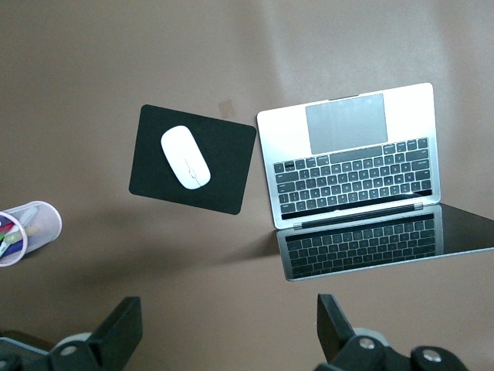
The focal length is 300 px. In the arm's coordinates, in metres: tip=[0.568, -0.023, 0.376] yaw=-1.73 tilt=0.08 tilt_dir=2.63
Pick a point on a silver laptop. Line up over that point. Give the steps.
Silver laptop: pixel (350, 158)
Spot straight below the gripper: (249, 188)
Offset right in the image ~ 0.177 m
Offset up in the image ~ 0.053 m
Image right, in the arm's axes = (cos(yaw), sin(yaw)) = (cos(-1.73), sin(-1.73)) = (-0.159, -0.987)
Image up, in the arm's axes = (-sin(yaw), cos(yaw)) = (0.987, -0.159)
Move = offset right * image right + offset up * image up = 0.177 * (-0.159, -0.987) + 0.053 * (0.987, -0.159) = (0.024, -0.183) m
New position = tip + move = (0.568, -0.023) + (0.024, -0.183) = (0.592, -0.206) m
Distance to move = sqrt(0.024**2 + (-0.183)**2) = 0.185 m
Lined up already (within 0.02 m)? 0.185 >= 0.02, so no
